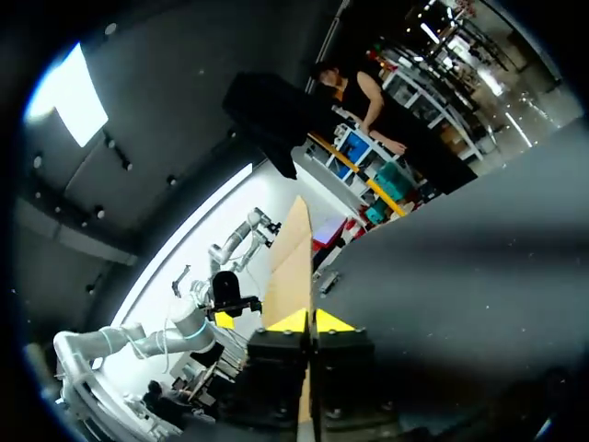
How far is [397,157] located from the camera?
2.43m

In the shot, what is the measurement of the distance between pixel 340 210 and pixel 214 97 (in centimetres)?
306.3

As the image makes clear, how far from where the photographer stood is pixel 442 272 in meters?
0.22

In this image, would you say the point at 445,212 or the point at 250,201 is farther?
the point at 250,201

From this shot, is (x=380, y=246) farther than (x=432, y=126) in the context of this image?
No

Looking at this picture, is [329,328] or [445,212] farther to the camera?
[445,212]

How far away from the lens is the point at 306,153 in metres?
3.71

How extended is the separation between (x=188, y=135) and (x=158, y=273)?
7.732ft

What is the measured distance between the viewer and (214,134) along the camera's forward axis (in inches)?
110.39

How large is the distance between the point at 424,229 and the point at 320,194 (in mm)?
3503

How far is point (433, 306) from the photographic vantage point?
19.5 cm

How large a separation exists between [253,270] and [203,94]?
282.5 cm

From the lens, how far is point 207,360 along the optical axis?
150.0 cm

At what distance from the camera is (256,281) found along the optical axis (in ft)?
9.57

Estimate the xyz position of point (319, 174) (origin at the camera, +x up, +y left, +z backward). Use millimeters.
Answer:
(1218, -232, -3666)

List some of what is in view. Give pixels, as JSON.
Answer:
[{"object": "box", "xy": [296, 250]}]

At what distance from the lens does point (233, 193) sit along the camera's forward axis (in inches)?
134.12

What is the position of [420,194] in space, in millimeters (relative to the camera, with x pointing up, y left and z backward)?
(574, -1549, -2303)
